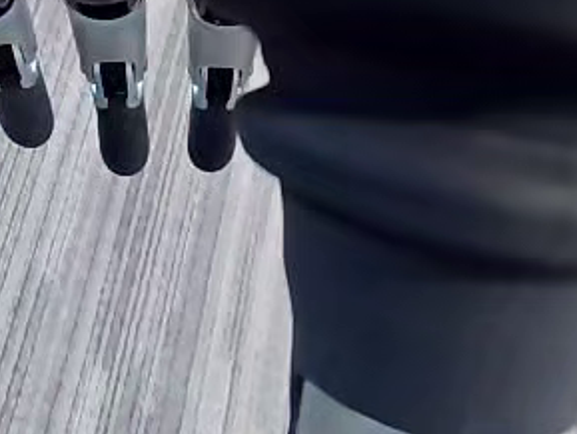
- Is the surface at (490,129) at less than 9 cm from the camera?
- Yes
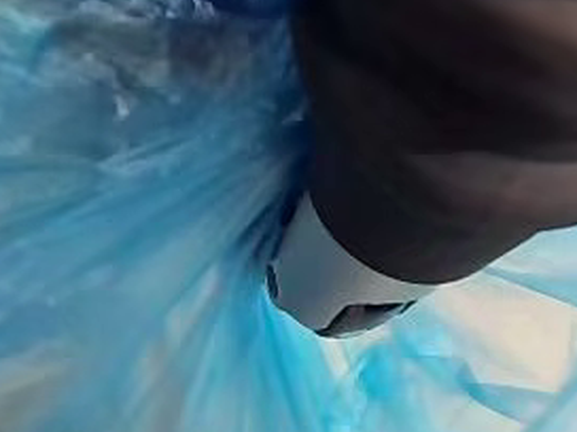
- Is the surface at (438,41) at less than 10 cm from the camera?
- Yes
